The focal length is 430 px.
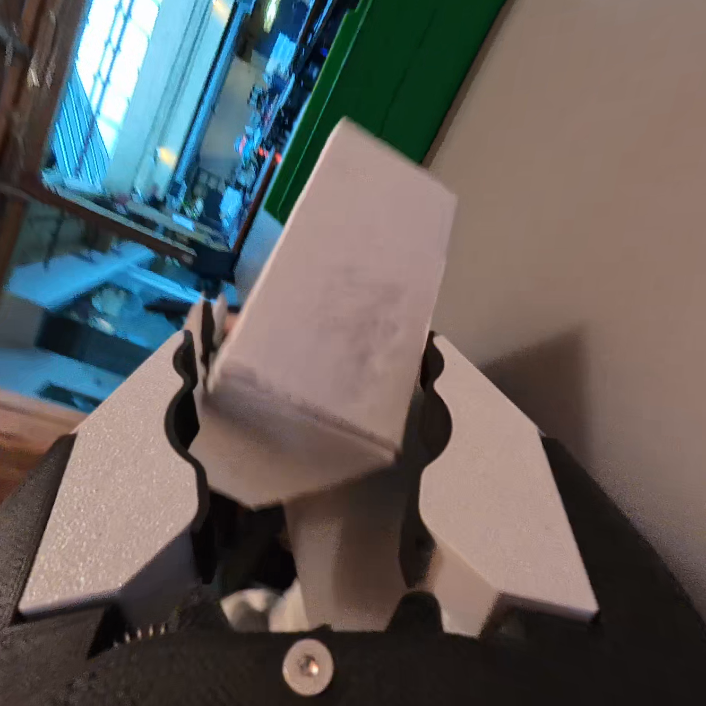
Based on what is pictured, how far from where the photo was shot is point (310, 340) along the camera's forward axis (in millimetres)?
114

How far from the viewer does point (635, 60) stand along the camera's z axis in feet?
0.72

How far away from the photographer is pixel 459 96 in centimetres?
39.4

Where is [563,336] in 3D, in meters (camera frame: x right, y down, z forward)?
(0.085, -0.006, 0.189)

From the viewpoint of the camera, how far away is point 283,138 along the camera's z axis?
15.867ft

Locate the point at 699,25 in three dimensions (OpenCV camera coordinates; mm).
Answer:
(138, -131, 195)

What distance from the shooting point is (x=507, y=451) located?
0.09 m

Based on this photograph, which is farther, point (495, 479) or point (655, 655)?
point (495, 479)

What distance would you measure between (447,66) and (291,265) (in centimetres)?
35.5

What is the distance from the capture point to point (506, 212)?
0.26m

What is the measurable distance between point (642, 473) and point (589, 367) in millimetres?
44

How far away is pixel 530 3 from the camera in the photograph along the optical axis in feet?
1.12

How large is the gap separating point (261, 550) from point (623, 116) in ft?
1.48

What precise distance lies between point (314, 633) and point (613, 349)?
0.16 metres

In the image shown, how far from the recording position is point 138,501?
0.227ft

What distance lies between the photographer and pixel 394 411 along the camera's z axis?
0.384ft

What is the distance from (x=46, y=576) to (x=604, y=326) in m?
0.19

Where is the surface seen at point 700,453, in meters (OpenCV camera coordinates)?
(0.096, 0.029, 0.130)

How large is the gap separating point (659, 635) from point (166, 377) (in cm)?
10.1
